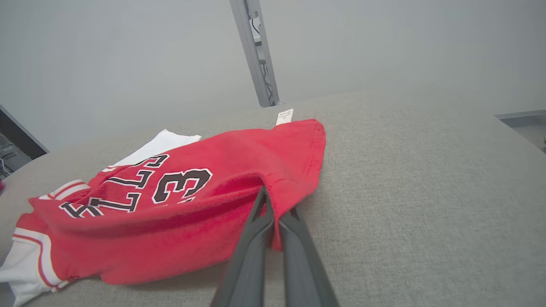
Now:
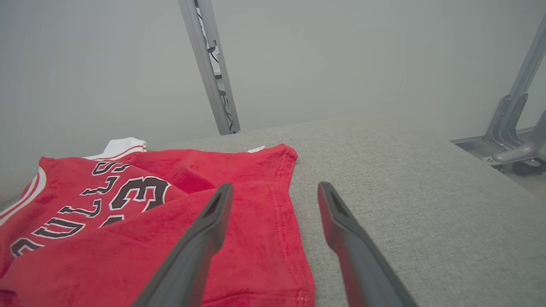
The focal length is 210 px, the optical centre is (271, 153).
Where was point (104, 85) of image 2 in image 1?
[158, 60]
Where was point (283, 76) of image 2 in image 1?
[322, 43]
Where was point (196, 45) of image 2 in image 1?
[236, 12]
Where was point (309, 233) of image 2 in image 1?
[333, 193]
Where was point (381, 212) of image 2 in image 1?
[399, 181]
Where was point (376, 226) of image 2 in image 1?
[392, 192]
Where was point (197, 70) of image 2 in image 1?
[238, 41]
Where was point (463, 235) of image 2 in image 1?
[473, 205]
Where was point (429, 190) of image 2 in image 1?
[452, 164]
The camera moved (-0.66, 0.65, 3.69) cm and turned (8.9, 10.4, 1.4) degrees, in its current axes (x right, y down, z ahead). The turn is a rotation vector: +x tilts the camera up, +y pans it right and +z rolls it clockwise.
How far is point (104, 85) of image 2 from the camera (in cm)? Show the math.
In image 1: (158, 60)
Lens distortion: small
Corrected for the turn = (158, 60) rotated by (-8.9, -10.4, -1.4) degrees = (109, 91)
Disparity in y = 91 − 85 = 6 px, too small to triangulate
Depth ≈ 55.6 cm
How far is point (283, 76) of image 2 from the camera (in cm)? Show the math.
In image 1: (322, 43)
Lens distortion: small
Corrected for the turn = (322, 43) rotated by (-8.9, -10.4, -1.4) degrees = (279, 83)
Disparity in y = 83 − 76 = 7 px, too small to triangulate
Depth ≈ 59.5 cm
